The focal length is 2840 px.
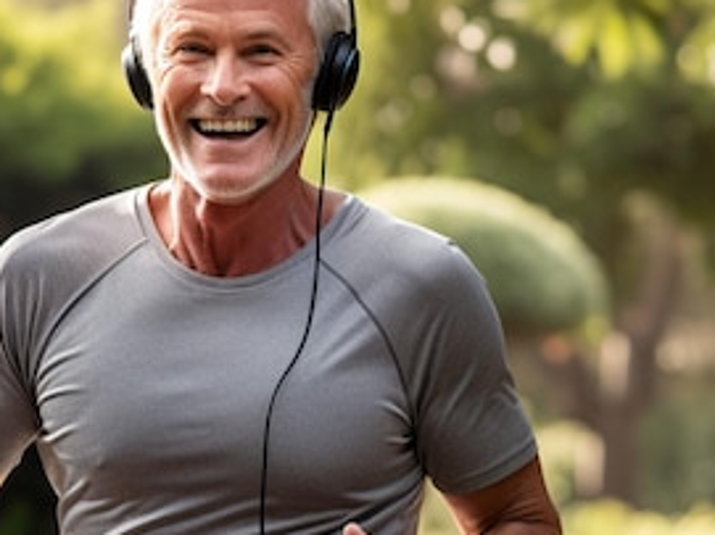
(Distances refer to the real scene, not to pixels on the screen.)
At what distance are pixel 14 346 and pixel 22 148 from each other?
1456 centimetres

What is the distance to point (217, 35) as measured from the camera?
11.8 ft

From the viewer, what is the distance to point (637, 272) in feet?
128

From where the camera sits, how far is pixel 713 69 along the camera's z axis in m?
13.6

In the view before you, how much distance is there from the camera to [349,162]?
21.3m

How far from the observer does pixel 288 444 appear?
3473 millimetres

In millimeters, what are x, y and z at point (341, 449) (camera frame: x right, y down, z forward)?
(-19, 223, 3481)

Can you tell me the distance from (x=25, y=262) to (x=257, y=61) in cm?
40

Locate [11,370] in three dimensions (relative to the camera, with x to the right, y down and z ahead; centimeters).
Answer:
(-44, 13, 366)

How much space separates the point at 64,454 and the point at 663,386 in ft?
181

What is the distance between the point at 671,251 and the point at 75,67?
27.8 m

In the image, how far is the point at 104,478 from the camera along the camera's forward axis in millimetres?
3520

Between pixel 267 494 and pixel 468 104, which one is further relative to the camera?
pixel 468 104

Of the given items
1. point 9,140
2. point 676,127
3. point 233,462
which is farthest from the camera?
point 676,127

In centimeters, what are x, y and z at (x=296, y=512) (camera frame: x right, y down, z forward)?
(-7, 30, 350)

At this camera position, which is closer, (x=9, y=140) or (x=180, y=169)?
(x=180, y=169)

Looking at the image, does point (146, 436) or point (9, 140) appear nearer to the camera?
point (146, 436)

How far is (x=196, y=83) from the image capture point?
11.7 feet

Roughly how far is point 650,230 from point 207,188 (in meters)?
45.3

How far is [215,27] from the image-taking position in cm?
358

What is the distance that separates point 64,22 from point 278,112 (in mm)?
16139

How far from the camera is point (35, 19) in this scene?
65.5 ft

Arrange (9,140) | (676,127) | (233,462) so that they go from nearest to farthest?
1. (233,462)
2. (9,140)
3. (676,127)
